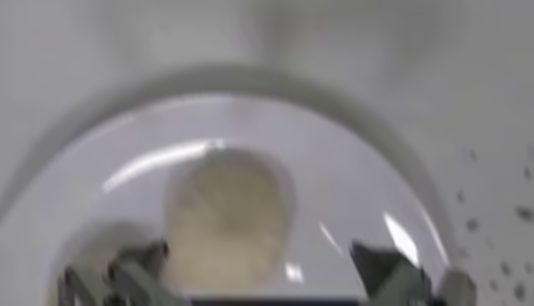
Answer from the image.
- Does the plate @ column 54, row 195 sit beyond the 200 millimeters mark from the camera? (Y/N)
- Y
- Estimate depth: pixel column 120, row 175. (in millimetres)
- 312 millimeters
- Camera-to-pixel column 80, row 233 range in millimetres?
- 312 millimeters
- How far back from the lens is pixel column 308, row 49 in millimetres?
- 340 millimeters
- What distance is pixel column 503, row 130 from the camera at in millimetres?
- 359 millimeters
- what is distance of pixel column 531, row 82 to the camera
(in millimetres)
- 361 millimeters
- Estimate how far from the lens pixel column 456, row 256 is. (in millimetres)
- 355 millimeters
